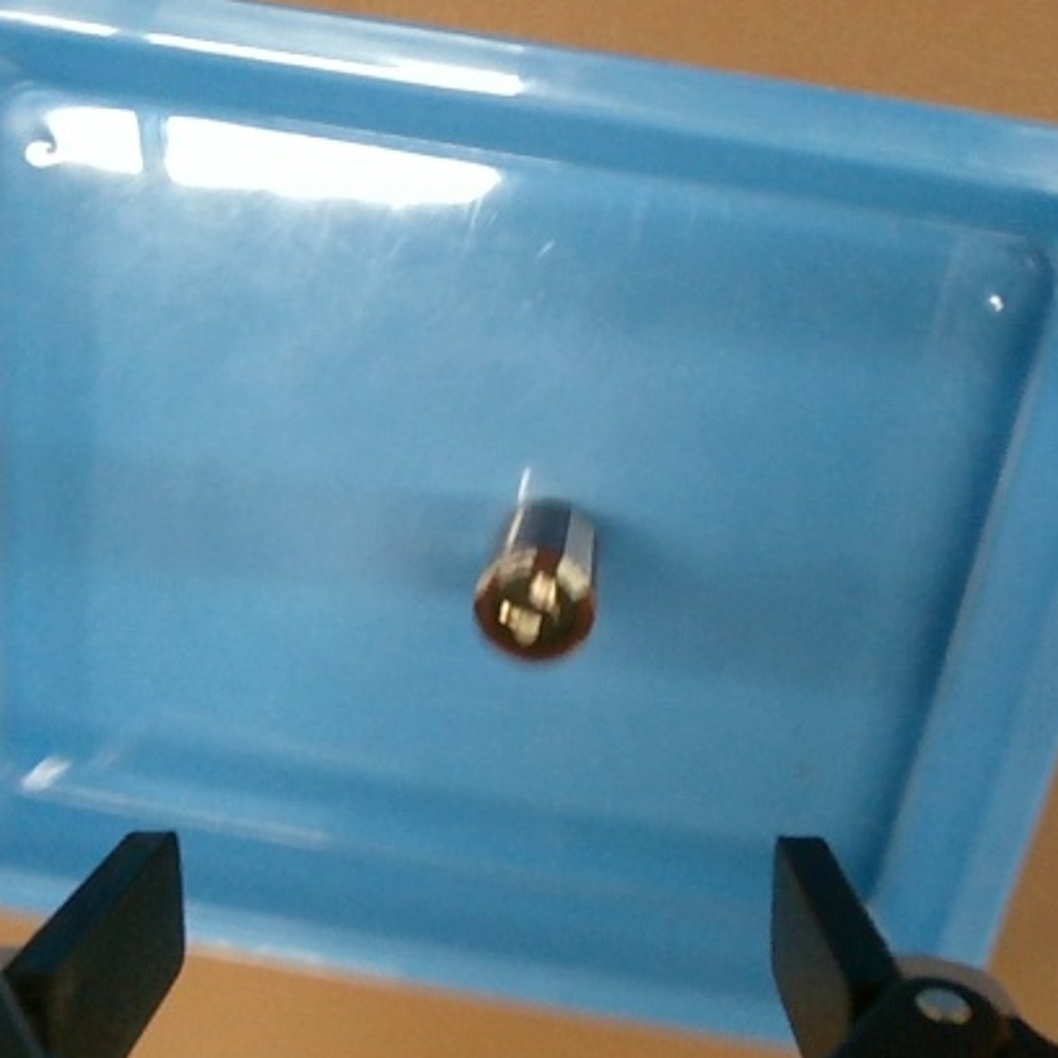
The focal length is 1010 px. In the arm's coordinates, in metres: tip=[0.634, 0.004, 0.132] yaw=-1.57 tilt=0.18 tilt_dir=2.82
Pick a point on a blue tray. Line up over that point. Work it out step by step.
Blue tray: pixel (234, 299)
Going straight down, the gripper lands at: (530, 605)
Gap right in the image ≈ -0.079 m
Gap up in the image ≈ 0.090 m
Image right, in the arm's axes = (cos(yaw), sin(yaw)) = (cos(-1.57), sin(-1.57)) = (0.001, -1.000)
Image up, in the arm's axes = (-sin(yaw), cos(yaw)) = (1.000, 0.001)
Move = gap right × image right + gap up × image up = -0.079 × (0.001, -1.000) + 0.090 × (1.000, 0.001) = (0.090, 0.079) m
Target = tip + move = (0.634, 0.004) + (0.090, 0.079) = (0.724, 0.083) m
Length of the move = √(0.090² + 0.079²) = 0.120 m
Already lined up (within 0.02 m)? 0.120 ≥ 0.02, so no
